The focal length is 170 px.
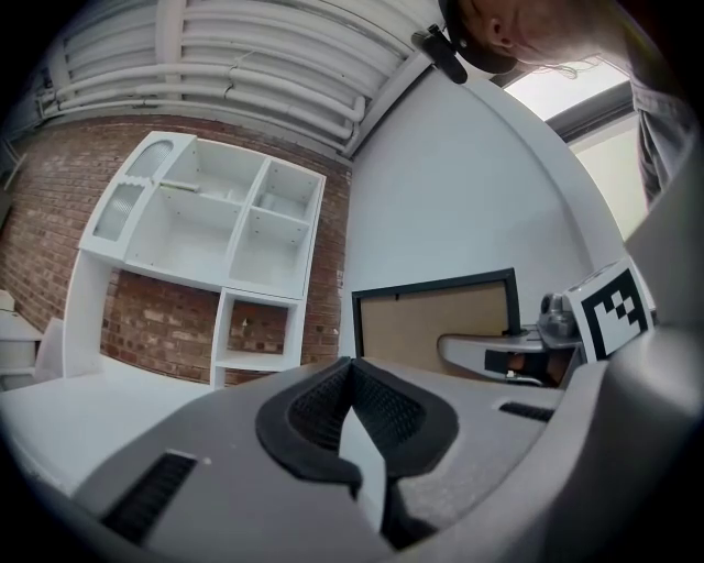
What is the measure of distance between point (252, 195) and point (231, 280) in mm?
356

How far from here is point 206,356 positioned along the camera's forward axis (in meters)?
0.59

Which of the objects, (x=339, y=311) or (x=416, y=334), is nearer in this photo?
(x=416, y=334)

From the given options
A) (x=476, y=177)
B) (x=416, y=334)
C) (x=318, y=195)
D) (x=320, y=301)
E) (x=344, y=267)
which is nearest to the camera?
(x=416, y=334)

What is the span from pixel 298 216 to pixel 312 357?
820 mm

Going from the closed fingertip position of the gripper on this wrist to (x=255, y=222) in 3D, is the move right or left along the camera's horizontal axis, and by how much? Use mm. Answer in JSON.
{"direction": "left", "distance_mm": 429}

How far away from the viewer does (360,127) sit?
3.578 ft

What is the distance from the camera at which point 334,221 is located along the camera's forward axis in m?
1.14

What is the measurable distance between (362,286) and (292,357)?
19.14 inches

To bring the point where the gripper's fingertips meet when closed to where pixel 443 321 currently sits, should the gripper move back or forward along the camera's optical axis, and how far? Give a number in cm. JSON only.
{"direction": "forward", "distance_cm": 6.4}

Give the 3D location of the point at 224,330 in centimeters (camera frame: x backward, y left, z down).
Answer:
(-52.3, 47.7, 19.2)

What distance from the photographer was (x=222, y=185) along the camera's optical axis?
0.70m

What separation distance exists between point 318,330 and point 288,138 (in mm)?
1495

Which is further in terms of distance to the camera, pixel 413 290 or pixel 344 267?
pixel 344 267

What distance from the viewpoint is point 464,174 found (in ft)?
1.50

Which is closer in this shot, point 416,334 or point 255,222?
point 416,334

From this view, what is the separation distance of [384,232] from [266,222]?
55.0 centimetres

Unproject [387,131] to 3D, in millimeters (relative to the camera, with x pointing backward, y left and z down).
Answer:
(-964, -263, -1087)

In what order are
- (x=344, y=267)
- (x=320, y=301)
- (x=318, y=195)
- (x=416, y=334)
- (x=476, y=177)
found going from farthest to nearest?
1. (x=344, y=267)
2. (x=320, y=301)
3. (x=318, y=195)
4. (x=476, y=177)
5. (x=416, y=334)

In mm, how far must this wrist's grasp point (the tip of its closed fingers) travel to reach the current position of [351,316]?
818

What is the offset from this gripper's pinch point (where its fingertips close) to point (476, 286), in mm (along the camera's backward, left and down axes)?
(-36, -119, -46)

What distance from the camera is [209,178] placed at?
66.1cm

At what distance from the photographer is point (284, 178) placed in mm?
751

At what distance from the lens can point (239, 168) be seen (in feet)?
2.19

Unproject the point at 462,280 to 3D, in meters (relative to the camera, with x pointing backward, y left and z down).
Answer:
(-0.160, -0.119, 0.002)

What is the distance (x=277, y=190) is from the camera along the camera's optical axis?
2.716ft

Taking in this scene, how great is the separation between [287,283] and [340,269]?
374 millimetres
